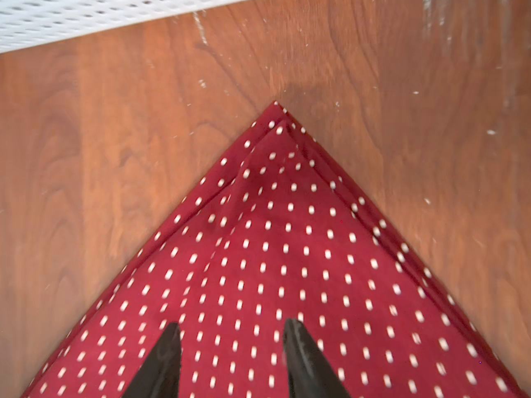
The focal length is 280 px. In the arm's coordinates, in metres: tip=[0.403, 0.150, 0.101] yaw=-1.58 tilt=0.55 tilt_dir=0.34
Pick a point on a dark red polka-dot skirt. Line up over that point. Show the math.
Dark red polka-dot skirt: at (276, 244)
Spot straight below the gripper: (270, 276)
Gap right in the picture ≈ 0.004 m
Gap up in the picture ≈ 0.019 m
Picture right, in the arm's axes = (cos(yaw), sin(yaw)) = (cos(-1.58), sin(-1.58)) = (-0.009, -1.000)
Picture up, in the arm's axes = (-sin(yaw), cos(yaw)) = (1.000, -0.009)
Move = gap right × picture right + gap up × picture up = 0.004 × (-0.009, -1.000) + 0.019 × (1.000, -0.009) = (0.019, -0.004) m
Goal = tip + move = (0.403, 0.150) + (0.019, -0.004) = (0.422, 0.146) m
Length of the move = √(0.019² + (-0.004)²) = 0.019 m
Lined up before moving (within 0.02 m)? 0.019 < 0.02, so yes
